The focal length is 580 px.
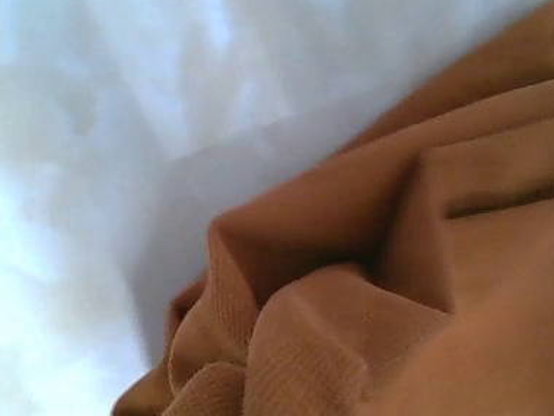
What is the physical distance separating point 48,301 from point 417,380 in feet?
0.34

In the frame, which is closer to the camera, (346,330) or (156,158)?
(346,330)

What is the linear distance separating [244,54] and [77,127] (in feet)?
0.14

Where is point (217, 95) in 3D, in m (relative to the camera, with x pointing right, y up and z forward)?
(-0.014, 0.027, 0.141)

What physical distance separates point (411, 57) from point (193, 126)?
0.219 ft

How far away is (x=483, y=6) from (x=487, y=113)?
35 millimetres

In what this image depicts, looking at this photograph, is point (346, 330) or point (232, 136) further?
point (232, 136)

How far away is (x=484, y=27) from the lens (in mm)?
173

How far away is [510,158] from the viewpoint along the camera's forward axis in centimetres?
16.2

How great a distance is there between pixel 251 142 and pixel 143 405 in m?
0.07

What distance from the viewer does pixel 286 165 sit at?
0.15 metres

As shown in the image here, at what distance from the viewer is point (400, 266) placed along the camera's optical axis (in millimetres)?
146

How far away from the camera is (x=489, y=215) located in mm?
164

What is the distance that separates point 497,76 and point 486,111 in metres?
0.02

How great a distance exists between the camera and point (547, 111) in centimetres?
16.5

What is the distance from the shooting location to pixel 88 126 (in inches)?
5.07

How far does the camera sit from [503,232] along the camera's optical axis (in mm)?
166

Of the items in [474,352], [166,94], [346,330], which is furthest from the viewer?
[474,352]

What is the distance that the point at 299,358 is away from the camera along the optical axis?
0.08 m

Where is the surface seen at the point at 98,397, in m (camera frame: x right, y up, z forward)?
(-0.044, -0.047, 0.138)

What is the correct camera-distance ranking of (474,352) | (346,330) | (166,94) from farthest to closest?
(474,352) → (166,94) → (346,330)

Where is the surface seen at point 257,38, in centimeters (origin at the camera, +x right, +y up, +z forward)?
(-0.5, 4.1, 14.3)
